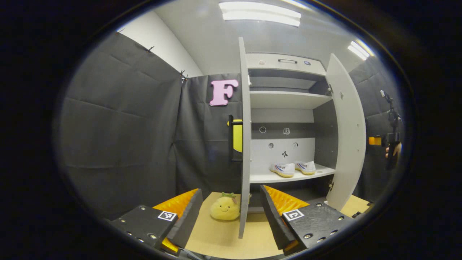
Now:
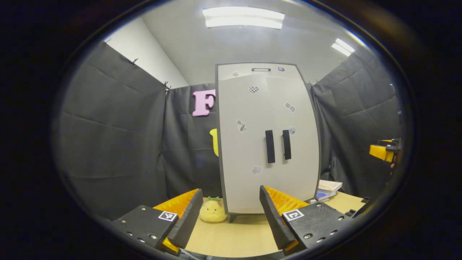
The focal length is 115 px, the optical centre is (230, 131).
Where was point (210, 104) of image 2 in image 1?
[229, 95]
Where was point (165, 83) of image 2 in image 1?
[181, 71]
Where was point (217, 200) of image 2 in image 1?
[232, 196]
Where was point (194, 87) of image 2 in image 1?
[211, 77]
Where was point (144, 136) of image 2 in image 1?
[156, 124]
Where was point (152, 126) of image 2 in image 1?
[166, 114]
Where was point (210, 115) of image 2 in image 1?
[229, 105]
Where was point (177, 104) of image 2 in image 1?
[194, 93]
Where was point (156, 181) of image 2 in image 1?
[165, 172]
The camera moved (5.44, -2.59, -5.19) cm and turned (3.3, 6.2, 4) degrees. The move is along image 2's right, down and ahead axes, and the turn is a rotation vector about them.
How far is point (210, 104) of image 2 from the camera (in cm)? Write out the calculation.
In image 1: (229, 95)
Lens distortion: too large to triangulate
Depth: about 126.9 cm
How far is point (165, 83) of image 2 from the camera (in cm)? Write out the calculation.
In image 1: (181, 71)
Lens distortion: too large to triangulate
Depth: about 131.1 cm
